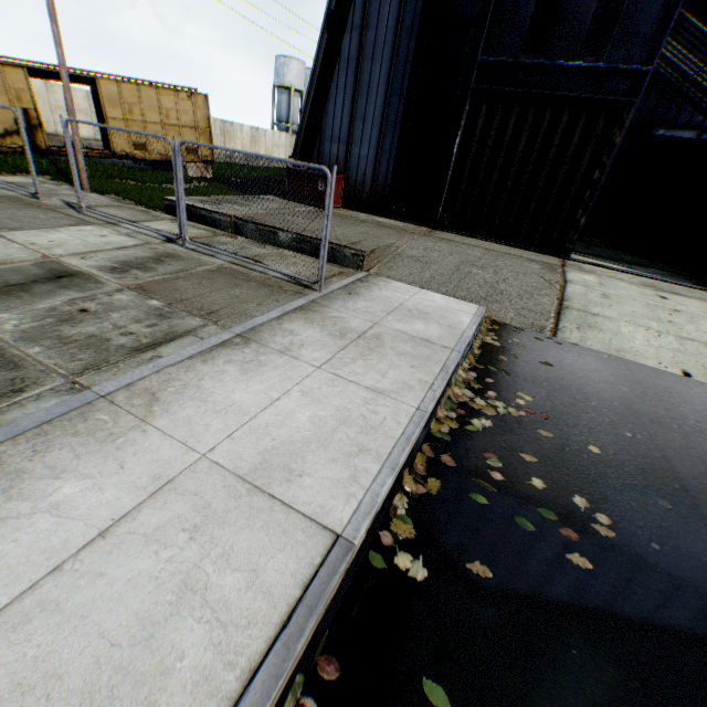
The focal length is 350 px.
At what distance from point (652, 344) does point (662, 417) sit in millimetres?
2775

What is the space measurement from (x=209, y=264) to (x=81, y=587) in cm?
640

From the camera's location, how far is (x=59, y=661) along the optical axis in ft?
5.77

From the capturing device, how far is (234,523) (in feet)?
8.29

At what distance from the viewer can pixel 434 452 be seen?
376cm

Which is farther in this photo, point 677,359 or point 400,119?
point 400,119

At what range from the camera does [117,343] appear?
14.2 ft

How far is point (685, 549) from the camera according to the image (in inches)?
124

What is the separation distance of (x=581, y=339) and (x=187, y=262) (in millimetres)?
8251

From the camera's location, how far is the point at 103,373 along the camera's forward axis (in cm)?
376

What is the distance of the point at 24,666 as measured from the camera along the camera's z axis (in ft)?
5.65

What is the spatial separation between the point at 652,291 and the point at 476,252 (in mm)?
4606

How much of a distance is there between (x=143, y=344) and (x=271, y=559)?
128 inches

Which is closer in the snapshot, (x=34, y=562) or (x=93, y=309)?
(x=34, y=562)

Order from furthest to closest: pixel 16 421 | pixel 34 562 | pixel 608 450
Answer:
1. pixel 608 450
2. pixel 16 421
3. pixel 34 562

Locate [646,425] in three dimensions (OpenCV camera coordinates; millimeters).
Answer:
(4022, 992, 4848)

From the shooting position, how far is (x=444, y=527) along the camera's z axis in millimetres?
2982

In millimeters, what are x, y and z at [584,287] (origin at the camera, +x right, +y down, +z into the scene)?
(5585, -1586, 8531)

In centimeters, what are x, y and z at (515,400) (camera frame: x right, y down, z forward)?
(224, 65, 489)

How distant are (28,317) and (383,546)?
512 cm

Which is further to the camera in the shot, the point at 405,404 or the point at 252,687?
the point at 405,404

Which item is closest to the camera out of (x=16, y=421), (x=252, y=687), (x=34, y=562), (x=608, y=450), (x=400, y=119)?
(x=252, y=687)

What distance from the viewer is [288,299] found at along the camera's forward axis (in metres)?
6.35
